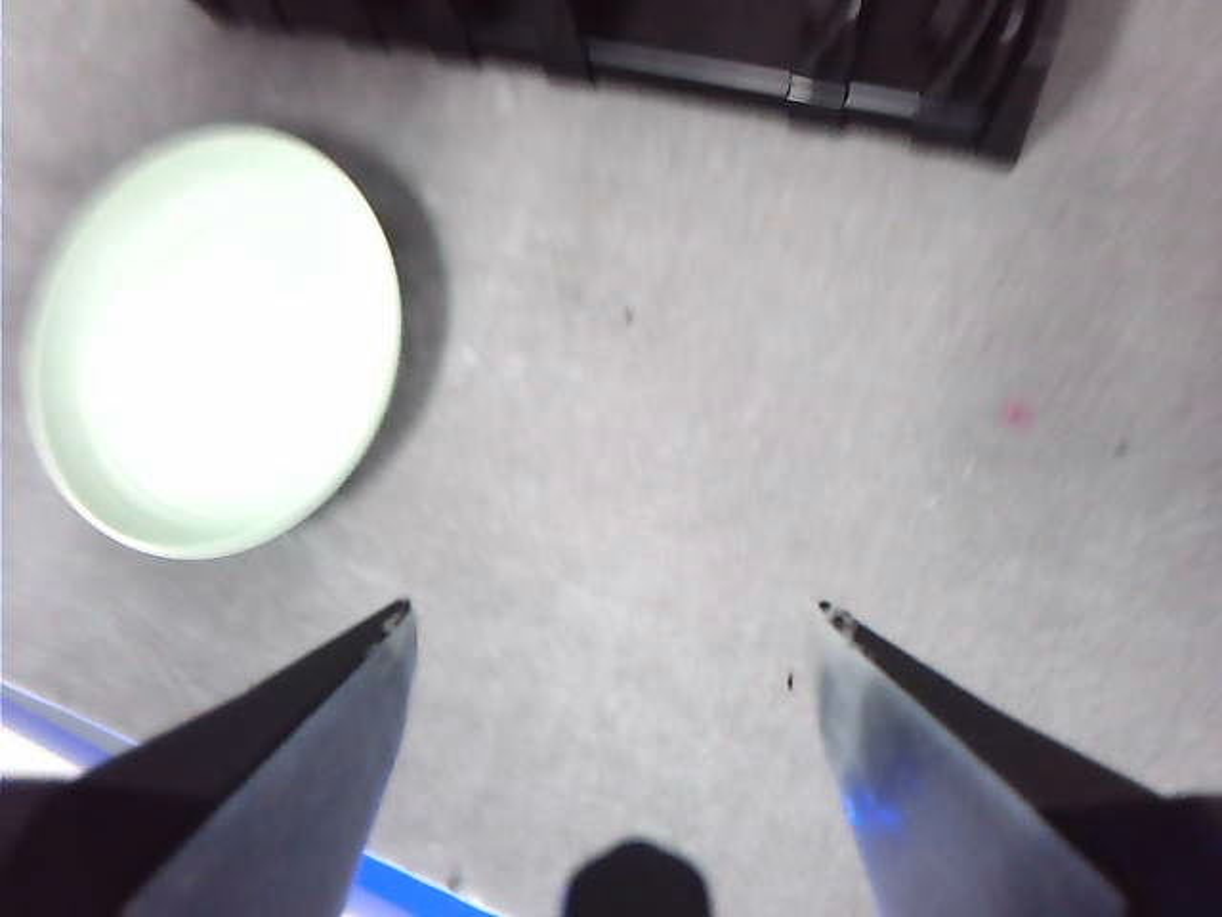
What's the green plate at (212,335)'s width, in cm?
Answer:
~19.7 cm.
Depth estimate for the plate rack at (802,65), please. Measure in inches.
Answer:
~13.8 in.
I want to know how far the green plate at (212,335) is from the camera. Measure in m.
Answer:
~0.421 m.
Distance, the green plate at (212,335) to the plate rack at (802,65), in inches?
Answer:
~11.7 in.
